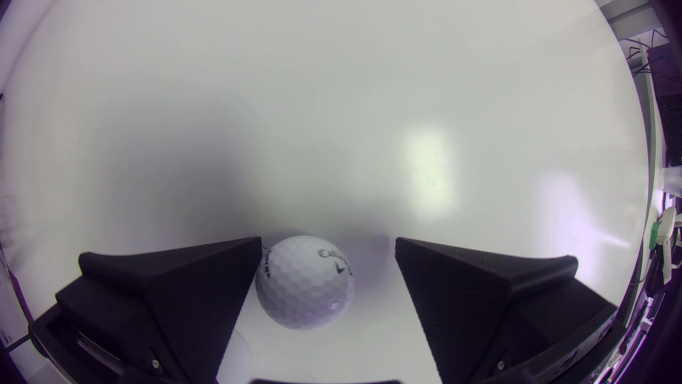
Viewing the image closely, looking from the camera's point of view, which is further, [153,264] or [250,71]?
[250,71]

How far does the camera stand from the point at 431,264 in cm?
7.9

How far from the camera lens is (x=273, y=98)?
11.6 centimetres

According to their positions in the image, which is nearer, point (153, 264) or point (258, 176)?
point (153, 264)

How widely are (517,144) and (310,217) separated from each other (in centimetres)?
13.3

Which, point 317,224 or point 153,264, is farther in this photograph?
point 317,224

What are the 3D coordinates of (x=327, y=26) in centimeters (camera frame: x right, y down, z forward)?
(-0.2, -8.3, 11.4)

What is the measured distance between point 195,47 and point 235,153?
2.90 inches

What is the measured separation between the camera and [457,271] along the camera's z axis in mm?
64

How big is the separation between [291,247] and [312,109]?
0.066m

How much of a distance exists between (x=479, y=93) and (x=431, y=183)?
6.3cm

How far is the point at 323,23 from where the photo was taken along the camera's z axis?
0.114 metres

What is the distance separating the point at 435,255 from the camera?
0.077 meters

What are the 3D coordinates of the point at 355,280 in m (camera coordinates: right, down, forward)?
(0.013, 0.054, 0.122)

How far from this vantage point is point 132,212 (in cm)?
11.8

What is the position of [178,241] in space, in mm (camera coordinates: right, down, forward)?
(-90, 36, 120)

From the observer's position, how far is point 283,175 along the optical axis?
0.389 ft

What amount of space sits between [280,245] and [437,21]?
0.152m

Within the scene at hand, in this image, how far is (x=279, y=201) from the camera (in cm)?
11.9

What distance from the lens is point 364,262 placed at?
0.122 m

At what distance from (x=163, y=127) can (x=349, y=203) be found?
0.378 ft
